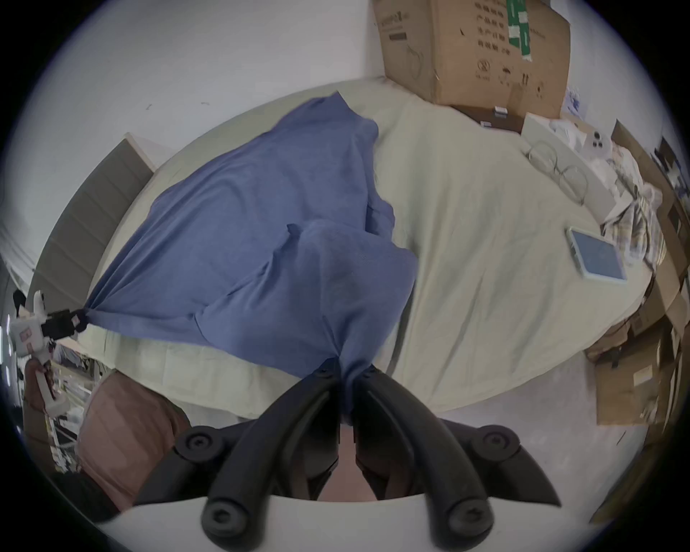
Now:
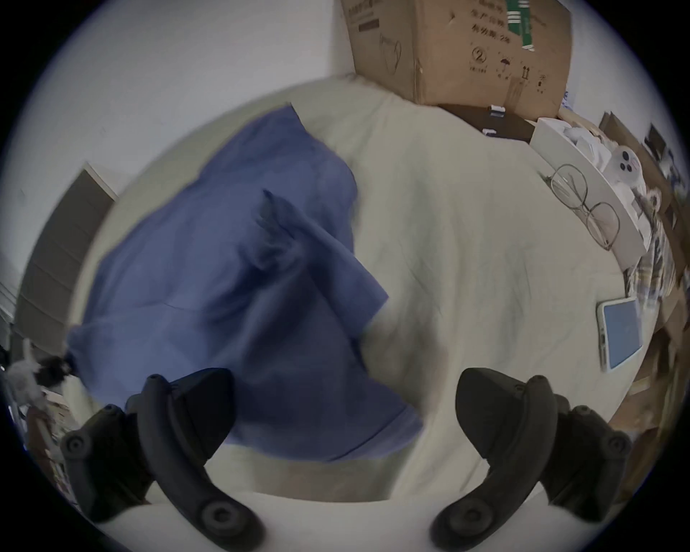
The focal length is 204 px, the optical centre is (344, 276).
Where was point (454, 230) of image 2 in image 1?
[446, 166]
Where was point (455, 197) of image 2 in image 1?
[449, 153]
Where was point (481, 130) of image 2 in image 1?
[479, 123]
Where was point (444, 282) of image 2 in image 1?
[438, 184]
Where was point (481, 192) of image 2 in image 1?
[468, 152]
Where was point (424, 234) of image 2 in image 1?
[427, 166]
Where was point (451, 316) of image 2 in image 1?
[442, 198]
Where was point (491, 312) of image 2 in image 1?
[469, 200]
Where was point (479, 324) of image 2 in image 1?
[460, 204]
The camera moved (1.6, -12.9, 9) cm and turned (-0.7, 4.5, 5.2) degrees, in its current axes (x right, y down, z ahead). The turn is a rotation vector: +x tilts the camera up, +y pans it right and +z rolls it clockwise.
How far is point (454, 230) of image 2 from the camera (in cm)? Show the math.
Same point in image 1: (446, 166)
Lens distortion: too large to triangulate
Depth by eye ≈ 15.3 cm
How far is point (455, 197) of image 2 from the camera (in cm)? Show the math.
Same point in image 1: (449, 153)
Lens distortion: too large to triangulate
Depth by eye ≈ 16.9 cm
